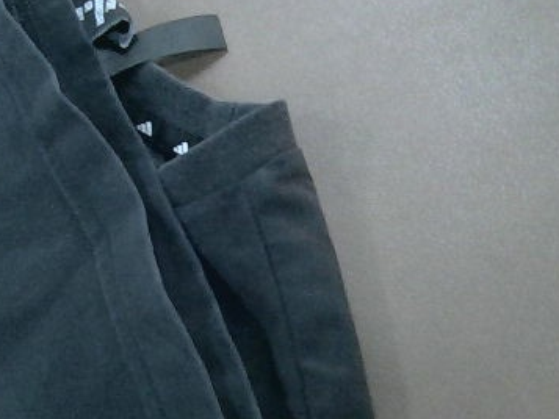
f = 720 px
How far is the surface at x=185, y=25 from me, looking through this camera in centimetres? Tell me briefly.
The surface at x=185, y=25 sits about 24.6 centimeters away.

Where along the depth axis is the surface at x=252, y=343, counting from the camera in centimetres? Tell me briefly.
Approximately 19.1 centimeters.

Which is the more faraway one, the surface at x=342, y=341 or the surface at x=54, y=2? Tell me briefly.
The surface at x=54, y=2 is further away.

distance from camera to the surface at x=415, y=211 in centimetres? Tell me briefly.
It's roughly 19.9 centimeters from the lens.

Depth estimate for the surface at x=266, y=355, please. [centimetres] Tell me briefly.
Maybe 18.8 centimeters.

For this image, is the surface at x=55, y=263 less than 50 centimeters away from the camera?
Yes.

